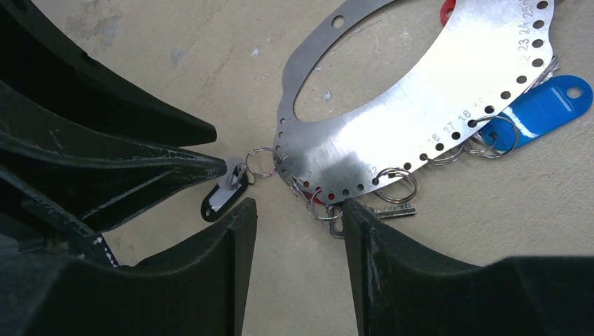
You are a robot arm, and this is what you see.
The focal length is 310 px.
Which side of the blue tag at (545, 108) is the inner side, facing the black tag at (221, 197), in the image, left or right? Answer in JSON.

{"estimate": "left"}

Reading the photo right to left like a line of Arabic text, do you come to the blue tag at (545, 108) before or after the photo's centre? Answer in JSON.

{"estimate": "before"}

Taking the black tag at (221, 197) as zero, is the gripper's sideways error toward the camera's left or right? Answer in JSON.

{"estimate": "right"}

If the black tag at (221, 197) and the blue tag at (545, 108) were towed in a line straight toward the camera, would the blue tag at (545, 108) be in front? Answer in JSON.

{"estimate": "yes"}

